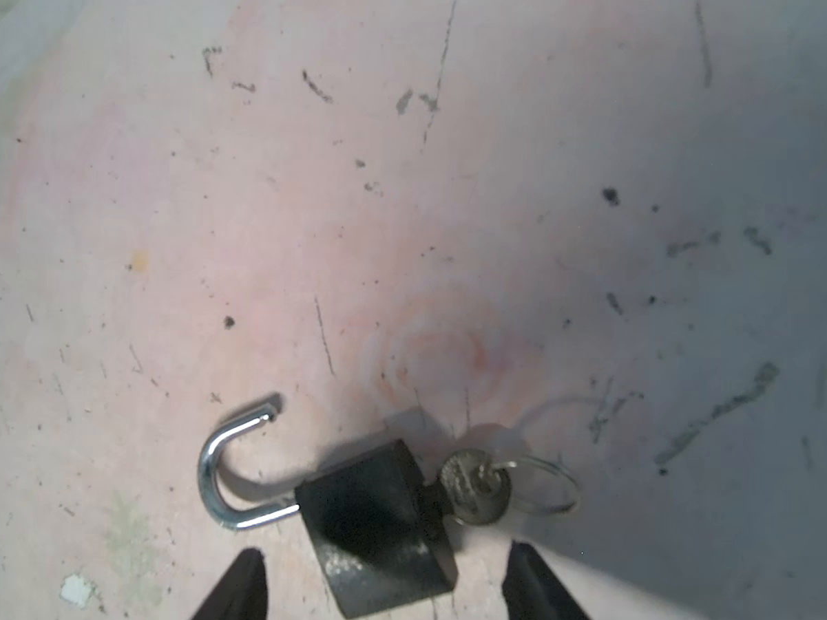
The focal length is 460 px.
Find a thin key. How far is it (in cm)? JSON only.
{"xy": [476, 485], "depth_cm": 10.5}
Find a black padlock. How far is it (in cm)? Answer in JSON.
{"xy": [370, 508], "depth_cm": 10.4}
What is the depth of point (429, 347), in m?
0.108
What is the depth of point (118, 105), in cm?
12.9
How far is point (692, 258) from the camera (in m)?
0.090
